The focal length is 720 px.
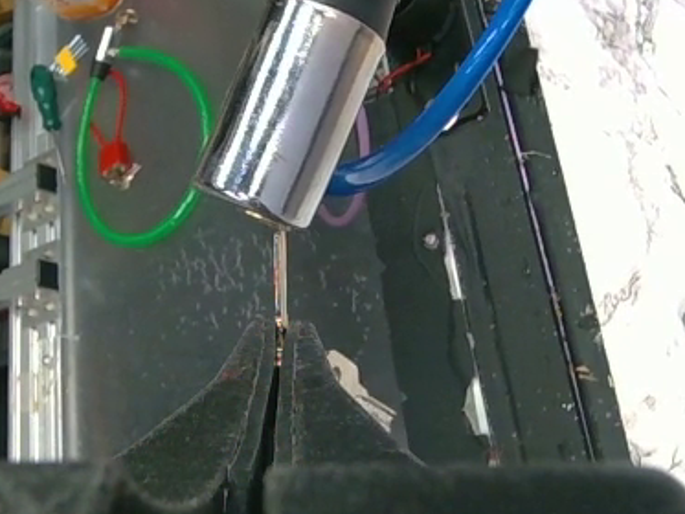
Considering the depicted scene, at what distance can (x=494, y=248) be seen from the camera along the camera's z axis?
0.53m

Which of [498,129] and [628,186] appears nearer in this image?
[628,186]

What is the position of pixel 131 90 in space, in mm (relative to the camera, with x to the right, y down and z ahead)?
(-230, -181, 770)

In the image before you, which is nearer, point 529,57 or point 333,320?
point 529,57

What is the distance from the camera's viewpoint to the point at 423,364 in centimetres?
54.0

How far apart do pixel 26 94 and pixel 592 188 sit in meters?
0.69

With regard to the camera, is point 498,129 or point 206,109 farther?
point 206,109

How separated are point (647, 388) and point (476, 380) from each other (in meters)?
0.11

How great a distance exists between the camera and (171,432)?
8.6 centimetres

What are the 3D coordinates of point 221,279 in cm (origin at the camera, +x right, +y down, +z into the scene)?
(-11.1, 2.1, 65.6)

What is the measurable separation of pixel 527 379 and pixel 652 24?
0.26 m

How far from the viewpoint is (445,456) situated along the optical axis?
1.700 feet

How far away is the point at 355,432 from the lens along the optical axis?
86 millimetres

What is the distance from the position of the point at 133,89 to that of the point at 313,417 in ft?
2.43

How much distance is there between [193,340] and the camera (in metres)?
0.66

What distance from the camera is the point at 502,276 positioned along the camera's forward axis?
0.52 m

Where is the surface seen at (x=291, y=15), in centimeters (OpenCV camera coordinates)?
(-0.9, -4.4, 12.8)

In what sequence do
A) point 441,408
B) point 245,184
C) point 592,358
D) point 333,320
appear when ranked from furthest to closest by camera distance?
point 333,320 → point 441,408 → point 592,358 → point 245,184

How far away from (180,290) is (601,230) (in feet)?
1.25

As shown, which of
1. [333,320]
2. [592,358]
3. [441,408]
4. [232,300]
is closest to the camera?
[592,358]

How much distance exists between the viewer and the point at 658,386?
45.7cm

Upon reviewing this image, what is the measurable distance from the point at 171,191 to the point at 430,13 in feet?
1.01

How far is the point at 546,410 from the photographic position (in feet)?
1.61
